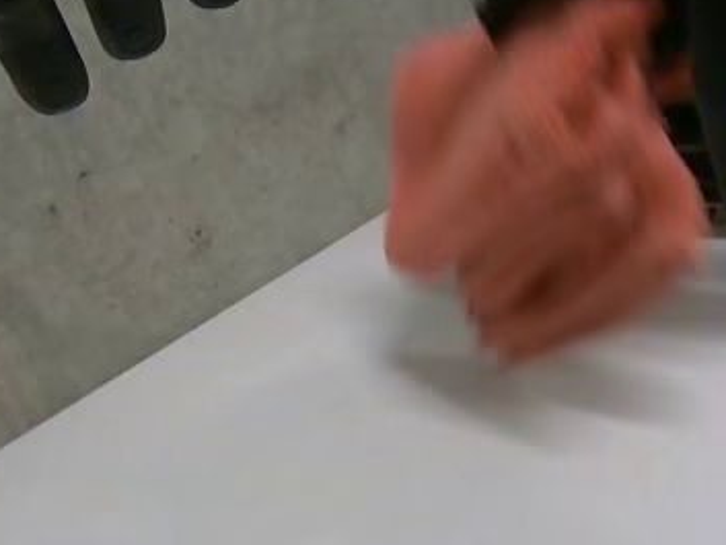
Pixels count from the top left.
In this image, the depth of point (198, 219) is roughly 0.743 m.
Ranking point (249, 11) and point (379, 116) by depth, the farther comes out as point (379, 116).
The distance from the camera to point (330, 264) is 0.788 m.
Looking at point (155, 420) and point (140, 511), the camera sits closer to point (140, 511).
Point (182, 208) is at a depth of 0.732 m.
